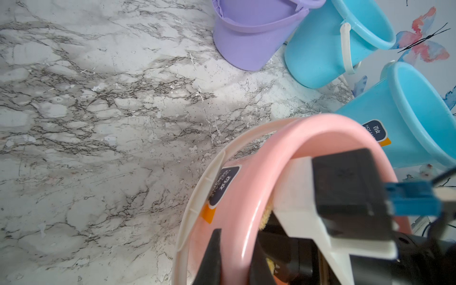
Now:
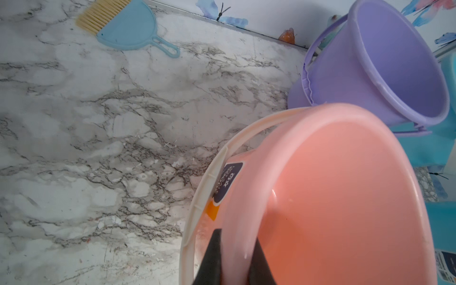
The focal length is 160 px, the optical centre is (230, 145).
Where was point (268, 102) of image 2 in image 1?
[194, 38]
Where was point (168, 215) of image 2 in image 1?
[93, 132]
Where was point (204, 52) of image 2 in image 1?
out of view
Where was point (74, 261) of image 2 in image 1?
out of view
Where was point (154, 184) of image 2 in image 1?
[73, 106]
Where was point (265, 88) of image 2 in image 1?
[190, 27]
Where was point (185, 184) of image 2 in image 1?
[110, 106]
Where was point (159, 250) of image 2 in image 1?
[87, 163]
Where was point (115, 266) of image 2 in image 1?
[33, 179]
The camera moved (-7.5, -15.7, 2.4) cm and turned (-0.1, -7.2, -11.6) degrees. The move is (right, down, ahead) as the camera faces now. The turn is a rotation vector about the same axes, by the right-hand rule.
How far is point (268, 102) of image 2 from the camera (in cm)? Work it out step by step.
In image 1: (194, 38)
Lens distortion: small, but non-square pixels can throw off triangulation
Depth ≈ 36.3 cm
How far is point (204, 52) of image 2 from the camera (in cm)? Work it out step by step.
In image 1: out of view, so can't triangulate
Depth ≈ 33.9 cm
